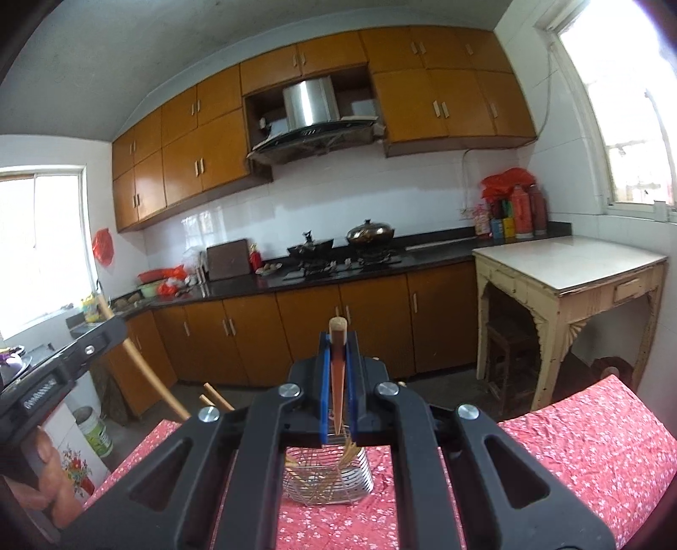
Input: Which object, pixel (373, 339) or pixel (447, 217), has more distance to the camera?
Output: Of pixel (373, 339) and pixel (447, 217), the one sitting further away is pixel (447, 217).
Input: Depth to pixel (520, 308), please. Answer in m.
Output: In camera coordinates, pixel (520, 308) has a depth of 1.2 m.
Input: By what amount is pixel (483, 157) deeper than pixel (425, 138)? Answer in m.
Output: The depth of pixel (483, 157) exceeds that of pixel (425, 138) by 0.3 m.
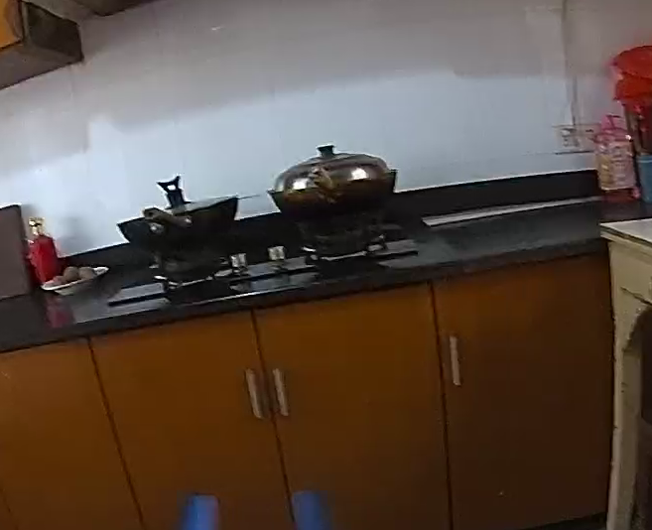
Input: Which object, pixel (113, 284) or pixel (333, 312), has more distance to the camera?
Output: Of pixel (113, 284) and pixel (333, 312), the one sitting further away is pixel (113, 284).
Input: Depth to pixel (273, 425), please. Answer in m.
Output: In camera coordinates, pixel (273, 425) has a depth of 1.3 m.
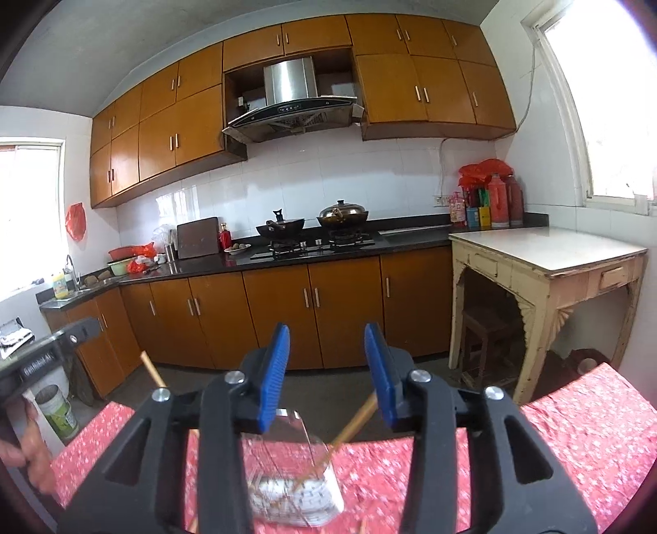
Input: Which object, pixel (431, 351) or pixel (405, 157), has more distance to the camera?
Output: Of pixel (431, 351) and pixel (405, 157), the one sitting further away is pixel (405, 157).
Input: Depth to pixel (146, 293), please. Answer in m.
Output: In camera coordinates, pixel (146, 293) has a depth of 1.4 m.
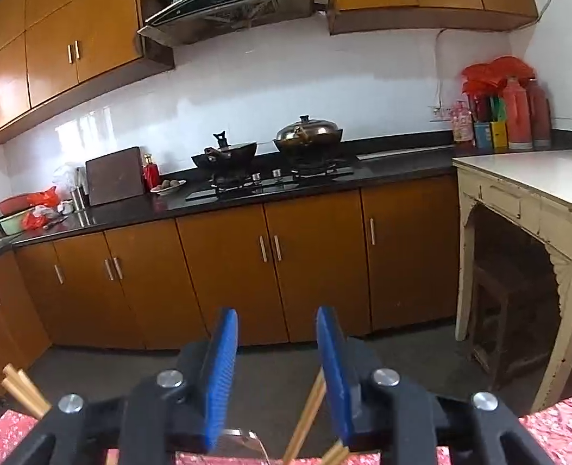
Input: Which object, pixel (501, 321) or pixel (169, 53), has more distance to the camera?
Output: Of pixel (501, 321) and pixel (169, 53), the one sitting further away is pixel (169, 53).
Input: Depth to pixel (496, 243), please. Answer in m.
Output: In camera coordinates, pixel (496, 243) has a depth of 1.2 m.
